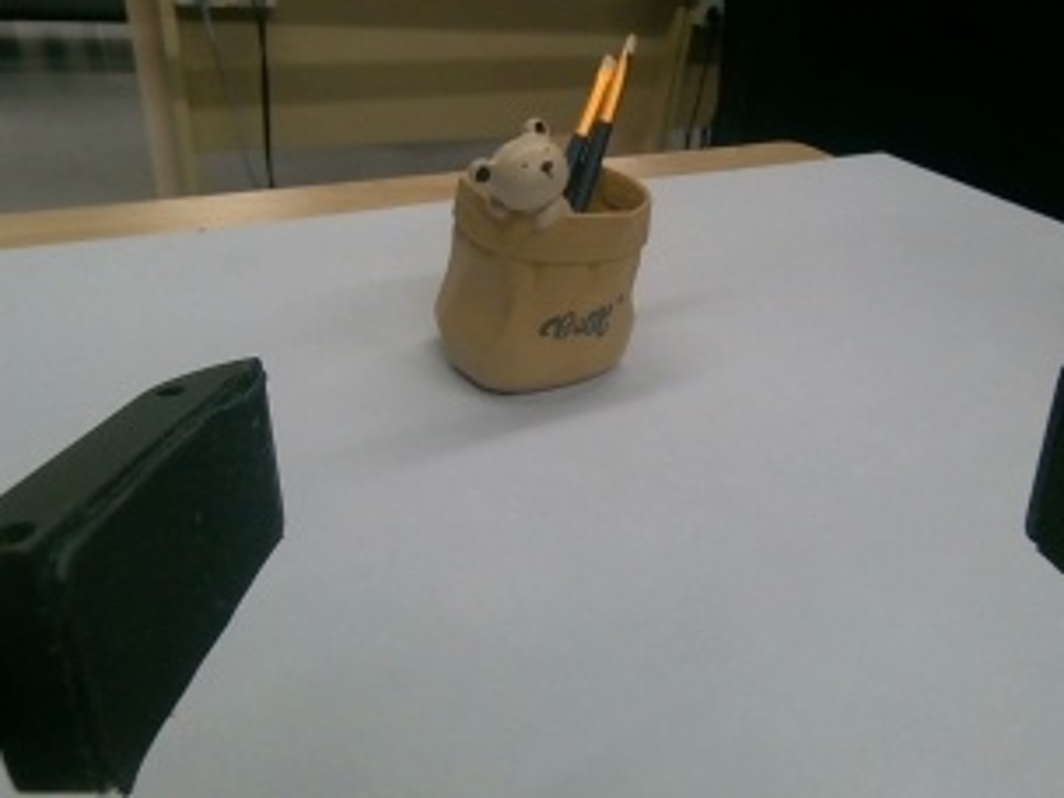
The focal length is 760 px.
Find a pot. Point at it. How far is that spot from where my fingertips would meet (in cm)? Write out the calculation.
Where the fingertips would meet: pixel (641, 391), depth ≈ 11.2 cm
Pot: pixel (540, 288), depth ≈ 28.5 cm
Forward = object depth - fingertip depth = 28.5 - 11.2 = 17.3 cm
Right of the fingertips ≈ -2.2 cm
Down from the fingertips ≈ -3.5 cm
Distance = √(forward² + right² + down²) = √(17.3² + (-2.2)² + (-3.5)²) = 17.8 cm
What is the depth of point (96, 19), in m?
3.08
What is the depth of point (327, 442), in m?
0.27
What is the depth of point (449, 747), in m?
0.18
